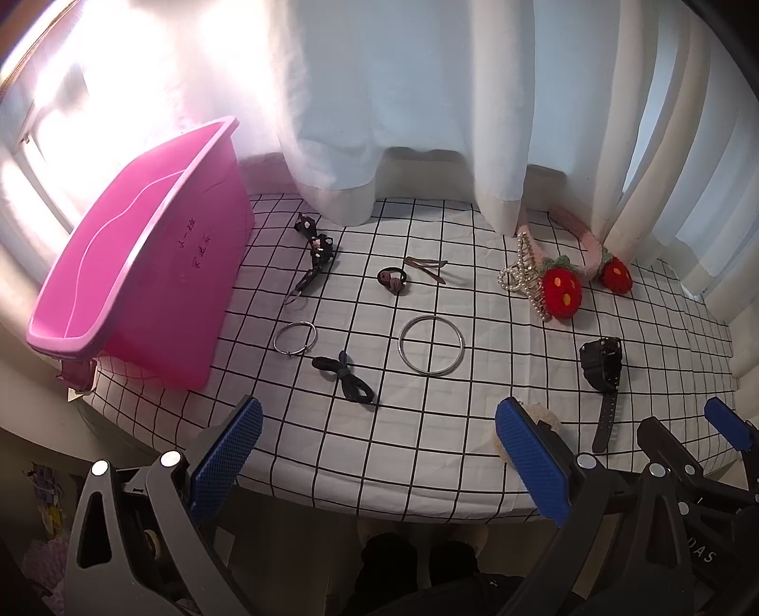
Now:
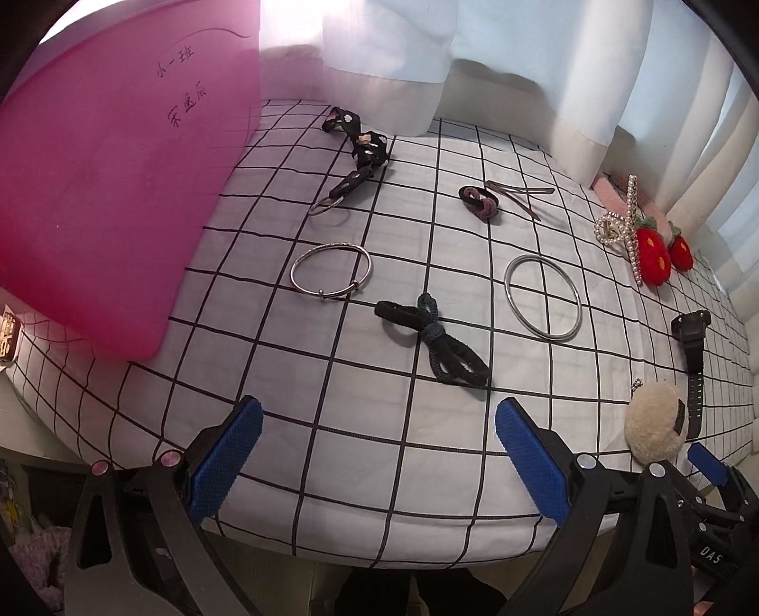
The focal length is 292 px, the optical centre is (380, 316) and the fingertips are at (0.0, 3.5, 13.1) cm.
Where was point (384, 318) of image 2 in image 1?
[315, 366]
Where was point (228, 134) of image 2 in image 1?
[232, 240]
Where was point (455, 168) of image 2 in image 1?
[383, 251]
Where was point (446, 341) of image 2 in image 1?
[349, 378]
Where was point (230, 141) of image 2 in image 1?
[235, 245]
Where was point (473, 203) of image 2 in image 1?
[384, 283]
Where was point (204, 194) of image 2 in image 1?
[223, 288]
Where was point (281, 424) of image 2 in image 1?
[267, 421]
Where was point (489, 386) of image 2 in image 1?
[377, 404]
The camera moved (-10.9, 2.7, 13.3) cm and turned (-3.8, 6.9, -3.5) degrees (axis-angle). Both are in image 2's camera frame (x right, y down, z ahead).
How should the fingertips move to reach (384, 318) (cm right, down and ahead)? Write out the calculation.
In image 1: (315, 366)
Lens distortion: small
Corrected for the turn = (315, 366) rotated by (3.8, -6.9, 3.5) degrees = (275, 342)
Shift in x = 275 - 384 = -109 px
Pixels from centre = 275 - 380 = -105 px
Depth = (focal length * move right - pixels from centre * move ahead) / shift = (292 * (-10.9) - (-105) * 13.3) / (-109) = (-3182.8 - (-1396.5)) / (-109) = -1786.3 / (-109) = 16.4 cm
Right of the camera = (x - centre x) * depth / focal length = (384 - 380) * 16.4 / 292 = 0.2 cm
Down from the camera = (y - centre y) * depth / focal length = (318 - 316) * 16.4 / 292 = 0.1 cm
From the fingertips = (right, down, depth) - fingertips = (0.2, 0.1, 16.4) - (0.0, 3.5, 13.1) = (0.2, -3.4, 3.3) cm
Between the fingers? no
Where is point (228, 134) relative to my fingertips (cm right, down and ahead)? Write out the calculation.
In image 1: (232, 240)
Lens distortion: too large to triangulate
Estimated depth ≈ 18.7 cm
Right of the camera ≈ -12.9 cm
Down from the camera ≈ -15.4 cm
From the fingertips = (right, down, depth) - fingertips = (-12.9, -15.4, 18.7) - (0.0, 3.5, 13.1) = (-12.9, -18.9, 5.6) cm
Between the fingers? no
